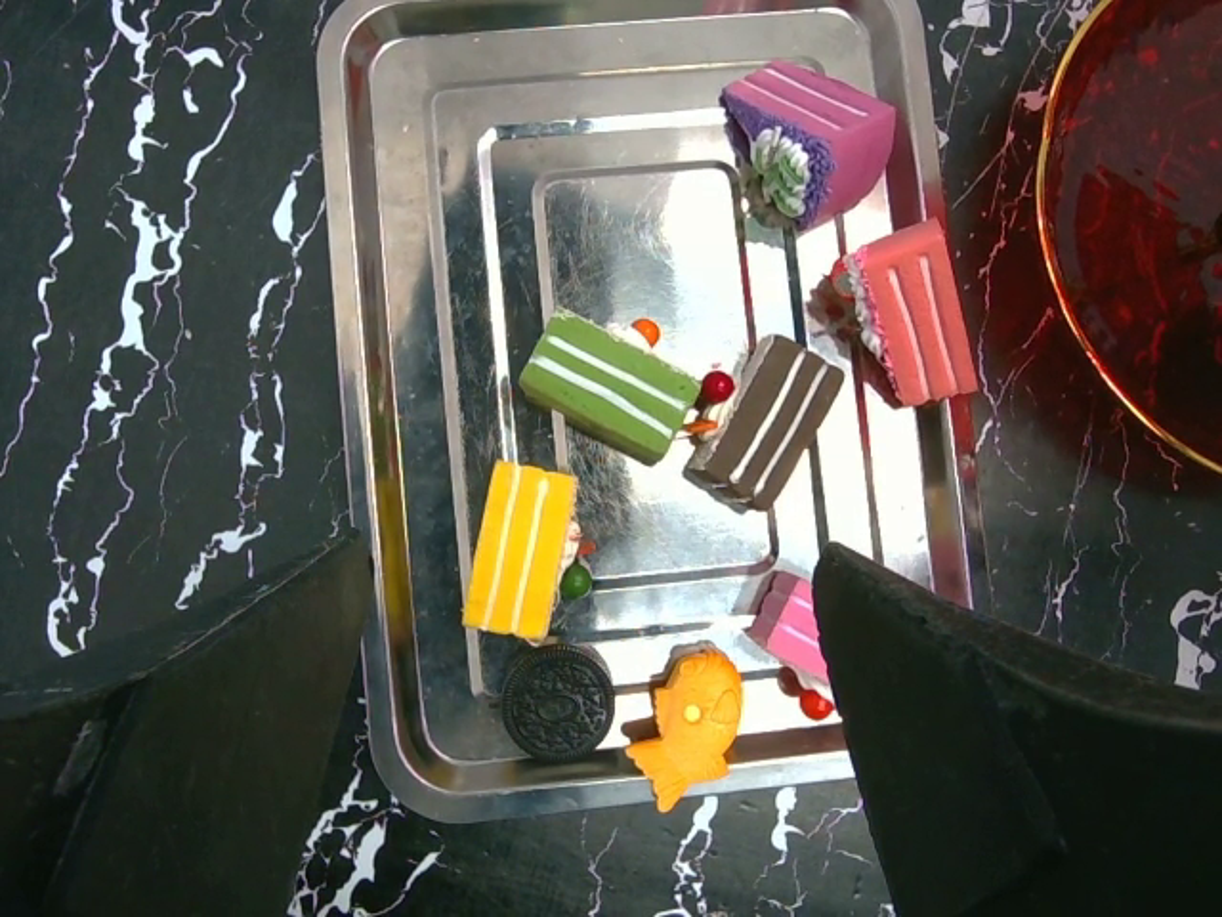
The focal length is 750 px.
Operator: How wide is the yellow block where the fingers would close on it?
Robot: 32 millimeters
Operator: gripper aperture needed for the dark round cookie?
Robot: 44 millimeters
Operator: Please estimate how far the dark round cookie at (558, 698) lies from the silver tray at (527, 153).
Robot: 228 millimeters
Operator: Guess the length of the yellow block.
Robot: 63 millimeters
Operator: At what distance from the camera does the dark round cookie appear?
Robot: 295 millimeters
